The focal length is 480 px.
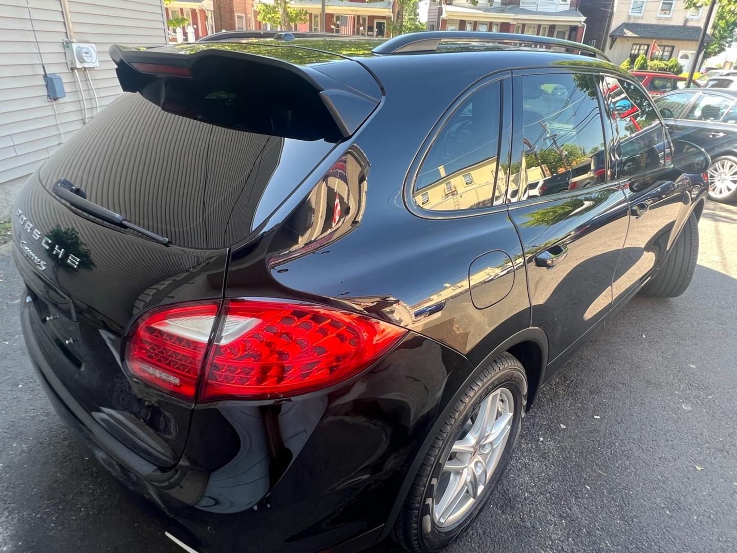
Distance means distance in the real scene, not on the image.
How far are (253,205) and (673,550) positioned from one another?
7.14 feet

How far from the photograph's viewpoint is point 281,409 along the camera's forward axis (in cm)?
121

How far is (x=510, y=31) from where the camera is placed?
112 feet

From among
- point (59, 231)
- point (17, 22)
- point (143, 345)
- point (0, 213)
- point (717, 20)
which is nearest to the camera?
point (143, 345)

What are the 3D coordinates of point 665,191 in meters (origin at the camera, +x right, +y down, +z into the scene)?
(1.91, -0.55, 3.08)

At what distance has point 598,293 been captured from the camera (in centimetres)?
257

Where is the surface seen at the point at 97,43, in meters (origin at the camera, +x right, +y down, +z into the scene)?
(-4.18, -3.60, 7.39)

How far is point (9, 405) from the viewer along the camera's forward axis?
7.80 ft

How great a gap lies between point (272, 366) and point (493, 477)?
1.33 metres

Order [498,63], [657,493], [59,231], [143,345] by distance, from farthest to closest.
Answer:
[657,493] > [498,63] > [59,231] > [143,345]

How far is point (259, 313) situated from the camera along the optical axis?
3.92 feet

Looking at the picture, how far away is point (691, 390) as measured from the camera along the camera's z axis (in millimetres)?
3043

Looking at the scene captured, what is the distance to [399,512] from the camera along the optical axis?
5.23 feet

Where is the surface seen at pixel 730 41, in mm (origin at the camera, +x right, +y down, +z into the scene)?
(26092, -16970, 34531)

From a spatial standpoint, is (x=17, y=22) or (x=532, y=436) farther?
(x=17, y=22)

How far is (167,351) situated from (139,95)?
1149 millimetres

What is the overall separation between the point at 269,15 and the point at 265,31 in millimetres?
22902

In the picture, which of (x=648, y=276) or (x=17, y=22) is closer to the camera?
(x=648, y=276)

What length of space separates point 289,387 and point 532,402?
58.5 inches

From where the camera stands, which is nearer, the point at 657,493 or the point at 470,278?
the point at 470,278

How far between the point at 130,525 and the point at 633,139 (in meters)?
3.18

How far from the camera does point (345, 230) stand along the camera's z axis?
1.33m

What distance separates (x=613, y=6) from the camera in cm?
3378
